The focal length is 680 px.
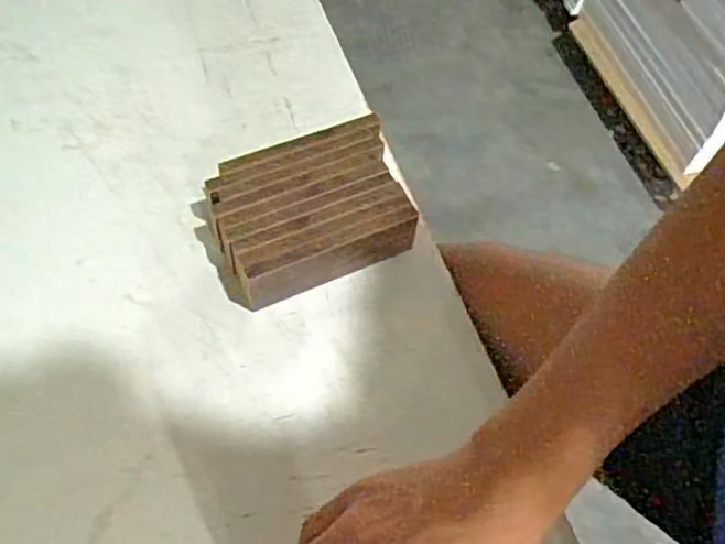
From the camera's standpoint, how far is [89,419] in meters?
0.590

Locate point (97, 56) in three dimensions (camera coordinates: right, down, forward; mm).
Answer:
(-307, -250, 793)

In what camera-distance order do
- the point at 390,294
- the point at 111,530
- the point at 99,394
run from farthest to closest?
1. the point at 390,294
2. the point at 99,394
3. the point at 111,530

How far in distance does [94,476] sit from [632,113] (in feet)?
5.881

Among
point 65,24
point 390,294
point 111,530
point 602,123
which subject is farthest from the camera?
point 602,123

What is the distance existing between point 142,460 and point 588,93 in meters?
1.866

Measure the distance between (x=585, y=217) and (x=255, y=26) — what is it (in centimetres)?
125.8

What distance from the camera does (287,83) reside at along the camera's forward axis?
2.630 ft

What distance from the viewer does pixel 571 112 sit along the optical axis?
2041 mm

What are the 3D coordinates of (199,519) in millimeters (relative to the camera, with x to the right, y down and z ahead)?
(-131, 200, 552)

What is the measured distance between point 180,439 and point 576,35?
195.2 cm

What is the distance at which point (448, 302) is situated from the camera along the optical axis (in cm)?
68.5

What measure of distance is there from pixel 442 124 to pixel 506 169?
0.731 ft

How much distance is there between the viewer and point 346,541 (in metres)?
0.367

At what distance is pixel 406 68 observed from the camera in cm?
200.3

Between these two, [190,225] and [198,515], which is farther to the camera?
[190,225]

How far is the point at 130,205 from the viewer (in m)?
0.714

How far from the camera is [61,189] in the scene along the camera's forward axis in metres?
0.717

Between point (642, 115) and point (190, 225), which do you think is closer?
point (190, 225)

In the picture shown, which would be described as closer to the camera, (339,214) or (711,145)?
(339,214)

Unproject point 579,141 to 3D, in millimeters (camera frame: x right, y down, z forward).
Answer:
(622, -375, 1964)

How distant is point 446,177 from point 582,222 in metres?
0.384

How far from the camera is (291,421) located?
60.4cm
